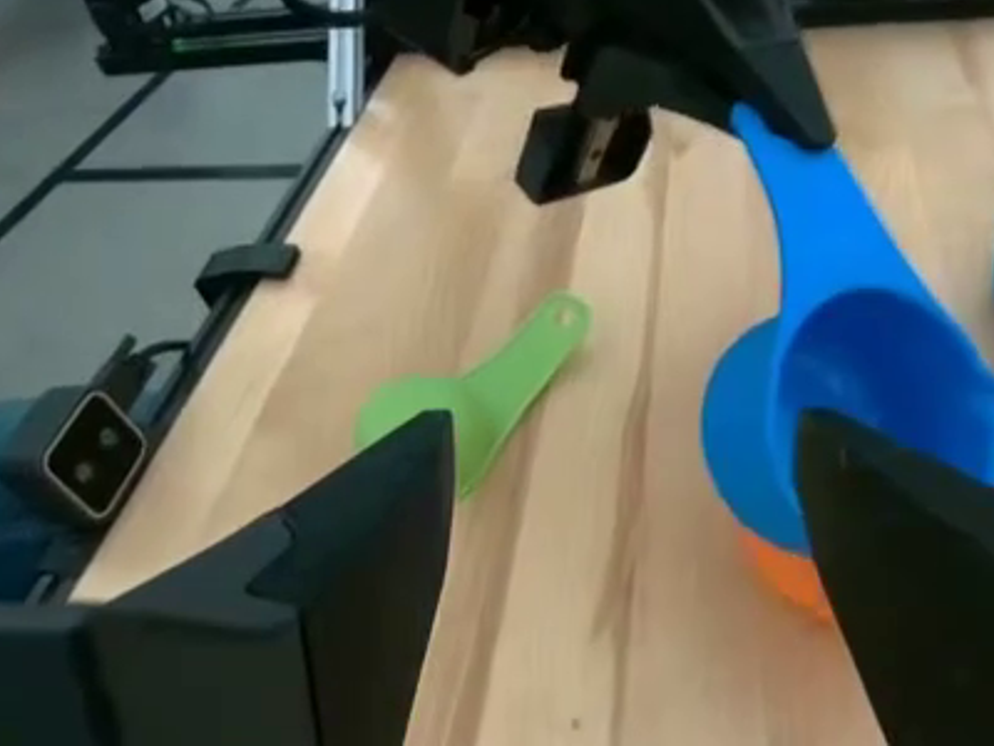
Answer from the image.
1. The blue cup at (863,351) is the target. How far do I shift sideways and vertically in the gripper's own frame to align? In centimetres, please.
Right by 8.4 centimetres and down by 4.1 centimetres.
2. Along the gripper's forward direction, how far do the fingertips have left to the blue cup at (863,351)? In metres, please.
0.122 metres.
